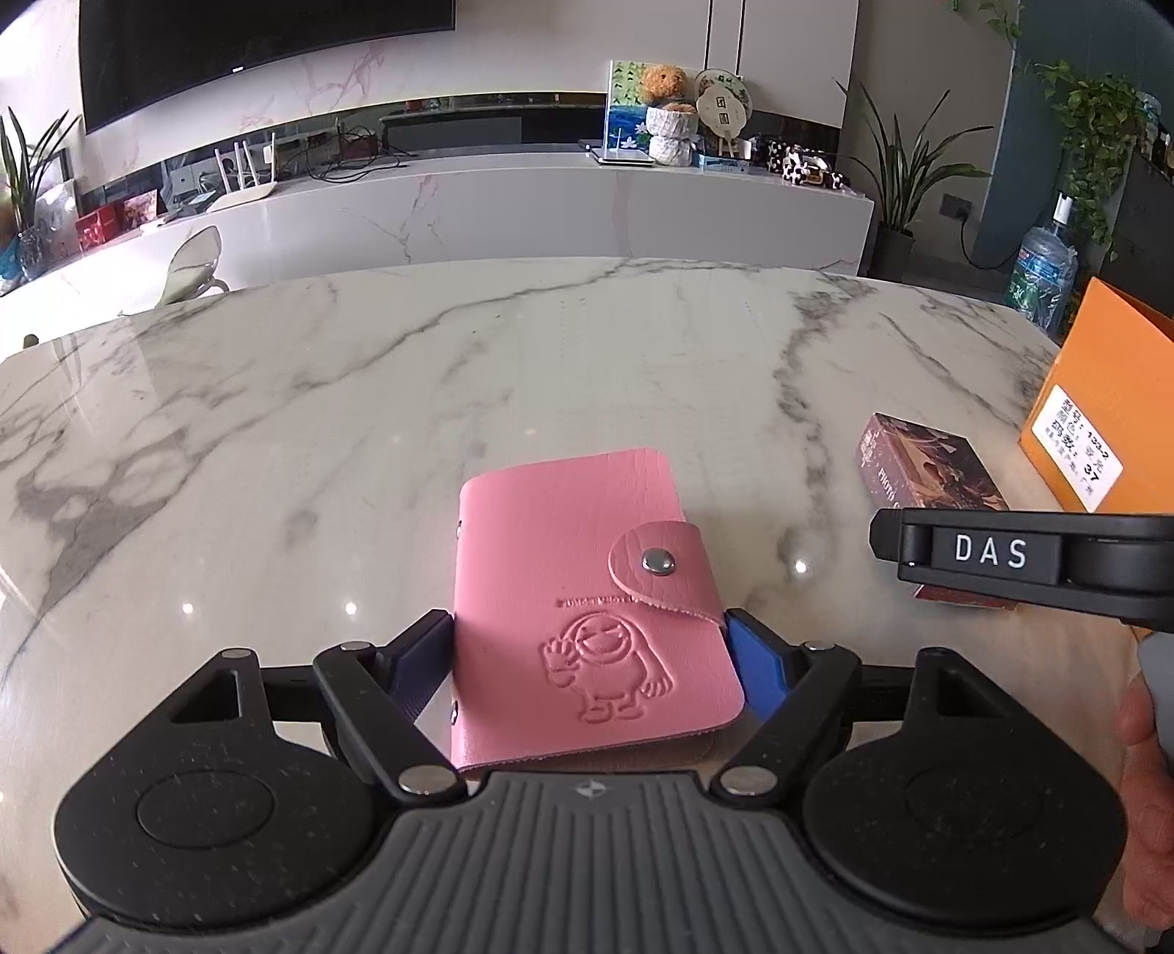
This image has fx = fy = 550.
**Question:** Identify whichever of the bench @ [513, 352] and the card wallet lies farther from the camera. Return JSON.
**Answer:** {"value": "bench"}

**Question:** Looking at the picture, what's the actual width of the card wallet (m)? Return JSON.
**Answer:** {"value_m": 0.068}

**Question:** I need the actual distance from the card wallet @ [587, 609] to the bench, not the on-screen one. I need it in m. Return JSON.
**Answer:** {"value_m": 0.186}

